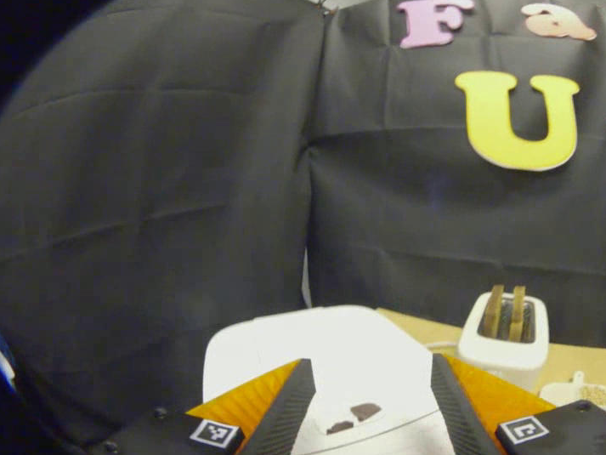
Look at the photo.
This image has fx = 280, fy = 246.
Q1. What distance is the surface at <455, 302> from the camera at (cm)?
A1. Approximately 66.6 centimetres.

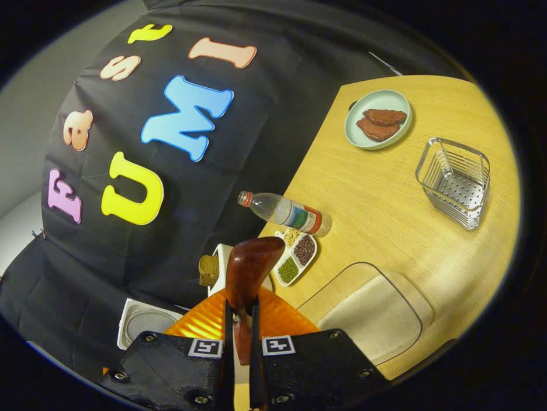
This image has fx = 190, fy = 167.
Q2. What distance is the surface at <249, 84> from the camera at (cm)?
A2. Approximately 59.5 centimetres.

